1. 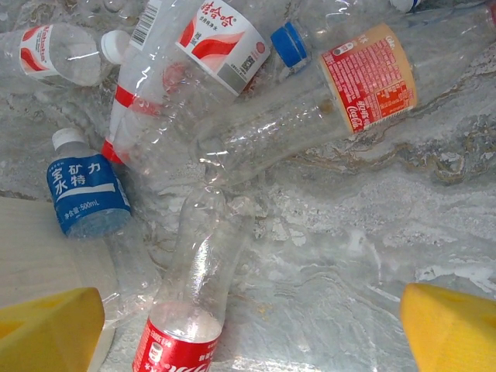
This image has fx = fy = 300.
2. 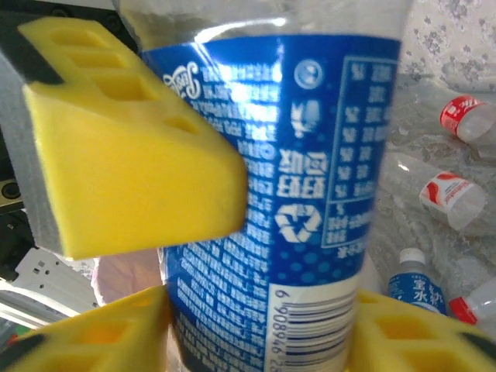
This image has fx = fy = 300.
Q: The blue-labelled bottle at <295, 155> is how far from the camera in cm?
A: 5.0 cm.
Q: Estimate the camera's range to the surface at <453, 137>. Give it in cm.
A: 53.1 cm.
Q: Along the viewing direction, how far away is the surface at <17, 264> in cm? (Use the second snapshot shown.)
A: 38.5 cm.
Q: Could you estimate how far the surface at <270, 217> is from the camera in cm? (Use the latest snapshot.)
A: 5.4 cm.
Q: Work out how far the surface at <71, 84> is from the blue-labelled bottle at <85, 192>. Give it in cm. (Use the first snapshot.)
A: 15.2 cm.
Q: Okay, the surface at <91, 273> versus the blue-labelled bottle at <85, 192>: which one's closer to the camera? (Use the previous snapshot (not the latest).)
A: The blue-labelled bottle at <85, 192>.
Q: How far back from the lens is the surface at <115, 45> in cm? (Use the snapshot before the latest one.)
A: 30.2 cm.
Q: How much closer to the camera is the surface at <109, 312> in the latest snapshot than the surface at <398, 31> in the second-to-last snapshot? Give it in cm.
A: 13.3 cm.
